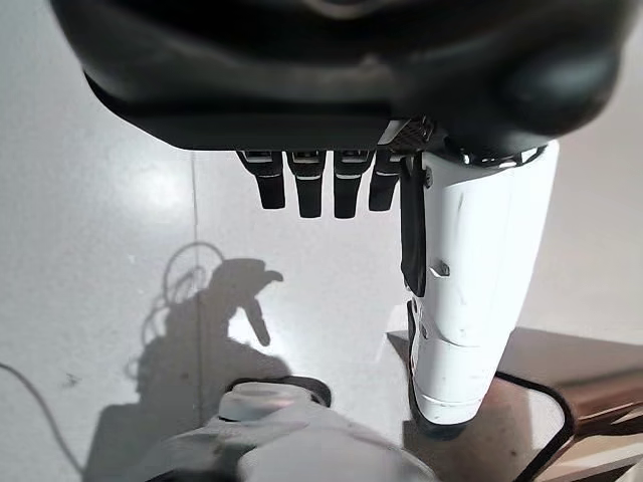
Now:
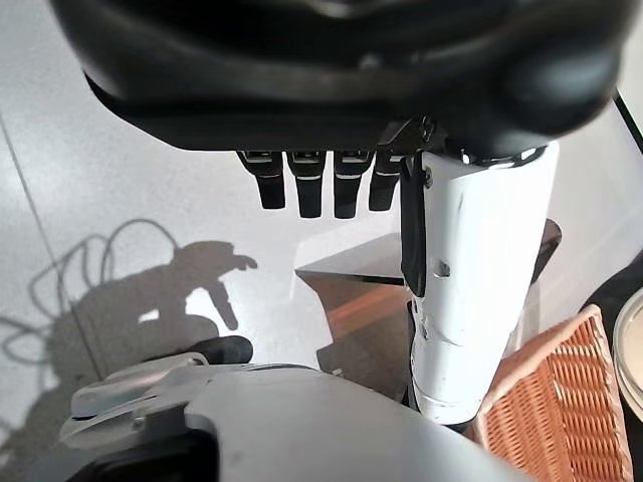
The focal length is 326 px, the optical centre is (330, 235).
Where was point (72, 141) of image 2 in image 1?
[237, 177]
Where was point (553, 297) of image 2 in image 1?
out of view
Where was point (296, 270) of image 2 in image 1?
[388, 334]
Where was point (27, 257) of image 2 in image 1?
[179, 261]
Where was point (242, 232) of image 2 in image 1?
[347, 284]
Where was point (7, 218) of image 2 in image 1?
[176, 226]
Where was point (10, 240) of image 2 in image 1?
[172, 244]
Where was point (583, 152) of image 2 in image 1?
out of view
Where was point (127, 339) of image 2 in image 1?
[230, 354]
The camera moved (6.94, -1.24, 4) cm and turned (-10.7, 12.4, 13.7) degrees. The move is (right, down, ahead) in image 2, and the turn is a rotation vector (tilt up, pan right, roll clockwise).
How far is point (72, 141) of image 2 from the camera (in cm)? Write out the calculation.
Same point in image 1: (237, 177)
Lens distortion: small
Without the rotation = (237, 177) rotated by (10.7, -12.4, -13.7) degrees = (127, 140)
Shift in x = 127 - 72 = 55 px
Pixels from centre = 127 - 330 = -203 px
Depth = (focal length * move right - pixels from centre * move ahead) / shift = (326 * 6.94 - (-203) * 4) / 55 = (2262.44 - (-812)) / 55 = 3074.44 / 55 = 55.9 cm
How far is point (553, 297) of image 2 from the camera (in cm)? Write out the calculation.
Same point in image 1: out of view, so can't triangulate
Estimated depth ~ 88.8 cm
